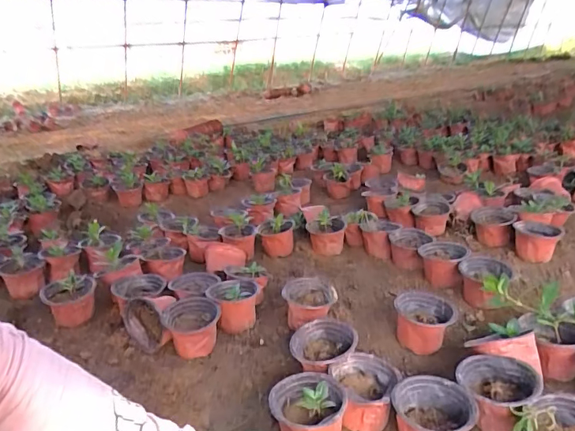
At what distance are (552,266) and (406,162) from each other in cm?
96.5

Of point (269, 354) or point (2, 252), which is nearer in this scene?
point (269, 354)

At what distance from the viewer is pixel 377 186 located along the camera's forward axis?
1456mm

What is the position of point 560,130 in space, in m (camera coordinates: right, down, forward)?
(1.145, -0.357, 1.950)

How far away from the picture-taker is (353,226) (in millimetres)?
1139

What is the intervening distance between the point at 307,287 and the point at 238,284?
134mm

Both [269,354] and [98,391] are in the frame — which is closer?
[98,391]

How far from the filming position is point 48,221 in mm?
1316

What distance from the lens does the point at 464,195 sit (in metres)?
1.291

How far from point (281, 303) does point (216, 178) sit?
89.6 centimetres

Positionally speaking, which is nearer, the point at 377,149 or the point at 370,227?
the point at 370,227

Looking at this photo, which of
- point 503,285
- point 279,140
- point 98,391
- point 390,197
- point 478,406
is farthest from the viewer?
point 279,140

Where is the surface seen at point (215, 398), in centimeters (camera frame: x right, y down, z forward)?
(-11.2, 28.3, 69.2)

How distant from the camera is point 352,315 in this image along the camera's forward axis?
0.882 metres

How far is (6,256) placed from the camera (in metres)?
1.034

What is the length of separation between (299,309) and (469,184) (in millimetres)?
966

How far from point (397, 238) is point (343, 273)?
15.1cm

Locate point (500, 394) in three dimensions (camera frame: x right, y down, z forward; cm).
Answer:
(28.8, 24.2, 62.4)

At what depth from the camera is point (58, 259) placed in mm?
1009

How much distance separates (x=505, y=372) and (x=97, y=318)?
74.4cm

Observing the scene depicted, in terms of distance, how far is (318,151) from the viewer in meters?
1.973

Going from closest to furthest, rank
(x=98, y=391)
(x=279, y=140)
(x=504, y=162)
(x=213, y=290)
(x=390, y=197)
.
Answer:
(x=98, y=391) → (x=213, y=290) → (x=390, y=197) → (x=504, y=162) → (x=279, y=140)

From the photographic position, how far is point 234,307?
31.16 inches
